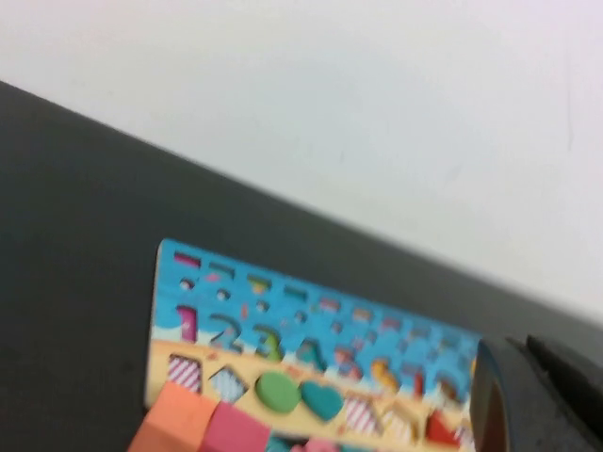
In camera coordinates, the surface at x=346, y=299 has a depth of 573 millimeters.
Of the surface at x=20, y=413 and the surface at x=258, y=310, the one sitting further away is the surface at x=258, y=310.
Weighing the surface at x=104, y=121 against the surface at x=312, y=374 for camera distance, the nearer is the surface at x=312, y=374.
Taking depth into account, the surface at x=258, y=310 and the surface at x=20, y=413 are 210 millimeters apart.
The range from the camera to the surface at x=41, y=307 is 376 millimeters.
